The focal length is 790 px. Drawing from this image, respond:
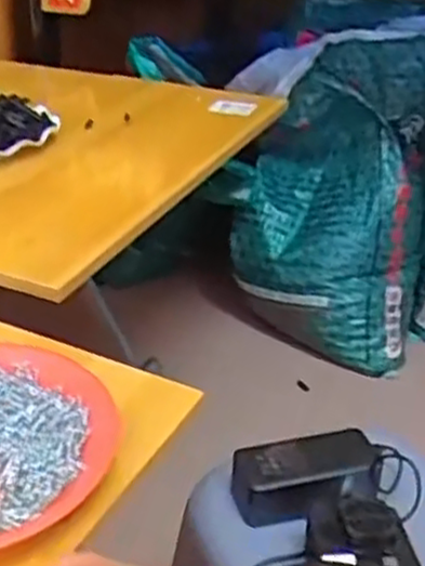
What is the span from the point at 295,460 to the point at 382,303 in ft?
2.413

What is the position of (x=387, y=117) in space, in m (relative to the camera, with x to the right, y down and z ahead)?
(0.311, -0.296, 1.444)

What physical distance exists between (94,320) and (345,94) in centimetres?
60.0

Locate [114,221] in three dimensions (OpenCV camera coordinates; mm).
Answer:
(-191, -119, 1519)

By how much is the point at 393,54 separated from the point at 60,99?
579 millimetres

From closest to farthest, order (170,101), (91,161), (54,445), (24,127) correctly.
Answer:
(54,445)
(24,127)
(170,101)
(91,161)

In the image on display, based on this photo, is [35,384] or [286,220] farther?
[286,220]

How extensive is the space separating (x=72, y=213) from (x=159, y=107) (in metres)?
0.352

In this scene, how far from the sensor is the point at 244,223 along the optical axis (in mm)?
1452

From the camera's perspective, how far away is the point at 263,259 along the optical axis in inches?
56.68

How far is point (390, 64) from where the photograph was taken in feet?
4.600

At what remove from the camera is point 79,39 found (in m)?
1.394

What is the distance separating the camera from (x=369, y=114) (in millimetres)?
1427

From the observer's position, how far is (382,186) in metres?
1.416

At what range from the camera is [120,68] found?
56.19 inches

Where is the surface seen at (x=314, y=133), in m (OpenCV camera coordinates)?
(0.184, -0.273, 1.466)

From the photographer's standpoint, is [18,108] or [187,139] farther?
[187,139]

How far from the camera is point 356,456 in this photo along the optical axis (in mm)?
752

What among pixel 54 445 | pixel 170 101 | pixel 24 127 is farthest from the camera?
pixel 170 101

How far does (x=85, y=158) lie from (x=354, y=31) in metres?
0.499

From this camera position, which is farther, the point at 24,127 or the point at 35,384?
the point at 24,127

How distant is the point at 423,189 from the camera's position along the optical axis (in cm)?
151.6

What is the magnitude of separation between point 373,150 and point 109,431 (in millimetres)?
1031
